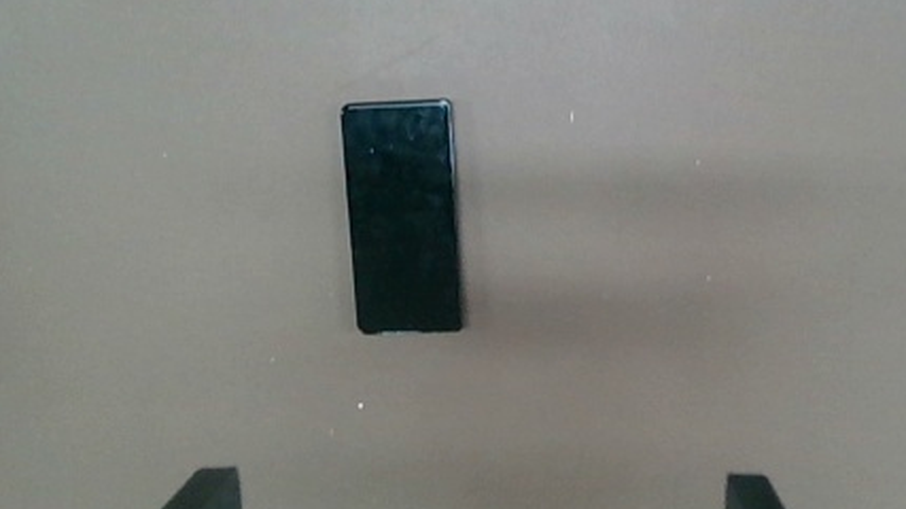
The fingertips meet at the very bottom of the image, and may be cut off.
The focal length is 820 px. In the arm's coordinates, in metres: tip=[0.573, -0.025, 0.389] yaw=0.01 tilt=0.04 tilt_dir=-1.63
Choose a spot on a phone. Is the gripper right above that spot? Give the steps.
Phone: at (397, 143)
Spot straight below the gripper: (526, 191)
Error right in the image: about -0.084 m
Error up in the image: about 0.035 m
Image right, in the arm's axes = (cos(yaw), sin(yaw)) = (cos(0.01), sin(0.01)) = (1.000, 0.010)
Image up, in the arm's axes = (-sin(yaw), cos(yaw)) = (-0.010, 1.000)
Move = error right * image right + error up * image up = -0.084 * (1.000, 0.010) + 0.035 * (-0.010, 1.000) = (-0.084, 0.034) m
Goal = tip + move = (0.573, -0.025) + (-0.084, 0.034) = (0.489, 0.009) m
Distance to move = sqrt((-0.084)^2 + 0.034^2) = 0.091 m
Lined up (within 0.02 m)? 0.091 >= 0.02, so no
